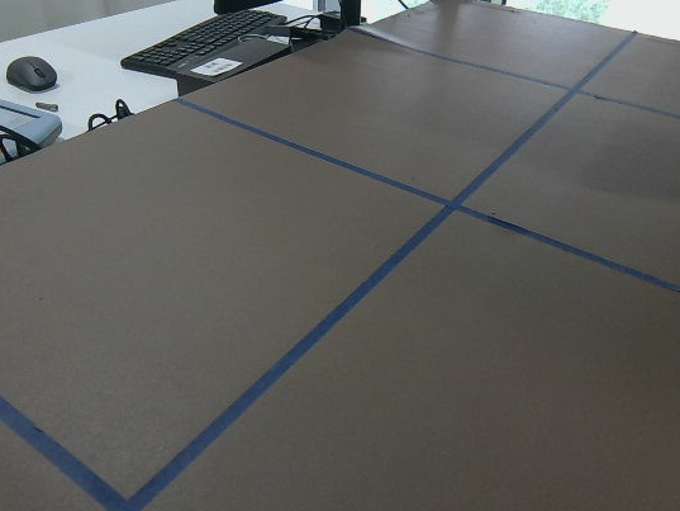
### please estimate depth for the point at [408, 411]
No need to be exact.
38 centimetres

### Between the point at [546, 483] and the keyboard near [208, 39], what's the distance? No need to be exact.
105 centimetres

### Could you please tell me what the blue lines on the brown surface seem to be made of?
They seem to be made of strips of adhesive tape.

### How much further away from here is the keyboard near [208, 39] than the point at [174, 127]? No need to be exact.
46 centimetres

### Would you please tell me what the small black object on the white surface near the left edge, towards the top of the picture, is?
A computer mouse.

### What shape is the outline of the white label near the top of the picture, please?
Roughly rectangular.

